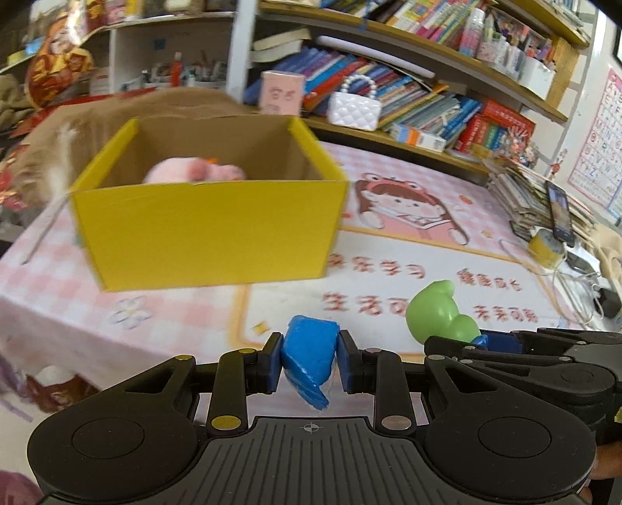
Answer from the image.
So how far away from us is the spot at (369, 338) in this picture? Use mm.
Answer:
The depth is 274 mm.
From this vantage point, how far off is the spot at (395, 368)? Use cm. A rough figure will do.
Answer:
The spot at (395, 368) sits about 9 cm away.
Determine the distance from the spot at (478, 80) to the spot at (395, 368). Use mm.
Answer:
Looks like 989 mm.
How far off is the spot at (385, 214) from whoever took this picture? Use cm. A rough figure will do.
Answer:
Its depth is about 45 cm.
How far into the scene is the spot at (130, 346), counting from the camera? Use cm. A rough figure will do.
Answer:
Somewhere near 21 cm.
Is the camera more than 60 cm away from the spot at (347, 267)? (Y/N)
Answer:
N.
